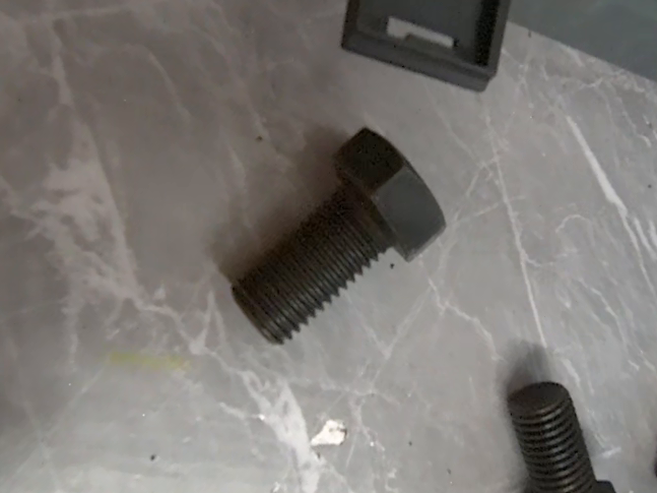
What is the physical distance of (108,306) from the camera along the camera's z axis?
0.435 feet

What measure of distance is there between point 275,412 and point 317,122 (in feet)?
0.19

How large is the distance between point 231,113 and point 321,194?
24 mm

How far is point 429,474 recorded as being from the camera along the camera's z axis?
0.17m

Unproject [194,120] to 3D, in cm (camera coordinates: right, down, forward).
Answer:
(-2.5, -2.2, 13.3)

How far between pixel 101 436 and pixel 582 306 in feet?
0.39

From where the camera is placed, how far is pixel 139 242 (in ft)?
0.43

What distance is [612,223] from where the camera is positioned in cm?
17.5

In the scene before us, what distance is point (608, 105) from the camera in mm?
168

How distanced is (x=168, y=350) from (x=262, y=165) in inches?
1.52

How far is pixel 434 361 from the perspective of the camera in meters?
0.16

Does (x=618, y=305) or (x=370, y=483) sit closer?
(x=370, y=483)

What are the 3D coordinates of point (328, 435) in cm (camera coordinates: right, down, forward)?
(0.1, 3.9, 15.3)

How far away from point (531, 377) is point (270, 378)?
0.229 ft

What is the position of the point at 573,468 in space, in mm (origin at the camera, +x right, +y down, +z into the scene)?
(59, 50, 159)

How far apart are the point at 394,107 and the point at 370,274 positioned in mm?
35

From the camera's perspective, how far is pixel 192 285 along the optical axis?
0.14 metres

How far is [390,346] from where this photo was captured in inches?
6.12

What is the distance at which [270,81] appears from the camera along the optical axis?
13.7 cm
